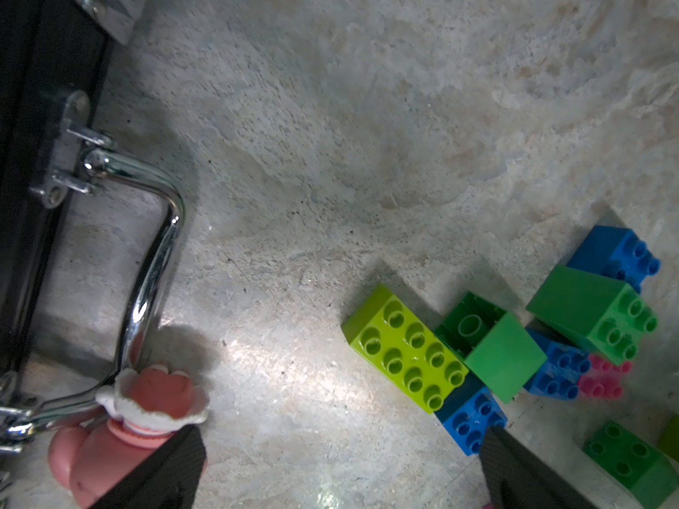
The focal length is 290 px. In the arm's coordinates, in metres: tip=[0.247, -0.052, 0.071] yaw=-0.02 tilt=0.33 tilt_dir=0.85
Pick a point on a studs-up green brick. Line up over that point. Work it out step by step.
Studs-up green brick: pixel (383, 330)
Spot straight below the gripper: (316, 342)
Error right in the picture: about 0.030 m
Error up in the picture: about 0.012 m
Picture right, in the arm's axes = (cos(yaw), sin(yaw)) = (cos(-0.02), sin(-0.02)) = (1.000, -0.020)
Picture up, in the arm's axes = (-sin(yaw), cos(yaw)) = (0.020, 1.000)
Move = error right * picture right + error up * picture up = 0.030 * (1.000, -0.020) + 0.012 * (0.020, 1.000) = (0.030, 0.011) m
New position = tip + move = (0.247, -0.052) + (0.030, 0.011) = (0.277, -0.041) m
Distance to move = sqrt(0.030^2 + 0.011^2) = 0.032 m
Already lined up (within 0.02 m)? 0.032 >= 0.02, so no
